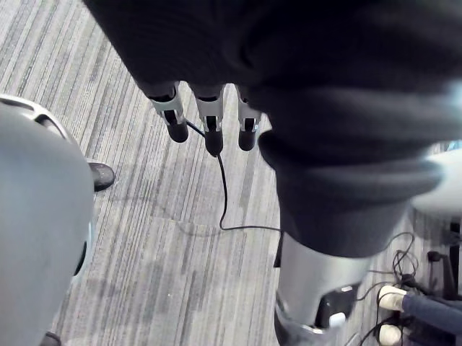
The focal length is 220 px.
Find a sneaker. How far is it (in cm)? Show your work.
Location: (390, 295)
Endpoints: (388, 309), (393, 287)
Apparent size = √((393 − 388)² + (309 − 287)²) = 23 px
Real size ≈ 9.9 cm
Distance = focal length × real size / apparent size = 220 × 9.9 / 23 = 94.7 cm
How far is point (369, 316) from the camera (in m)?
0.972
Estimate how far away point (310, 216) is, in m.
0.076
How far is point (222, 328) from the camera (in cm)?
65.9
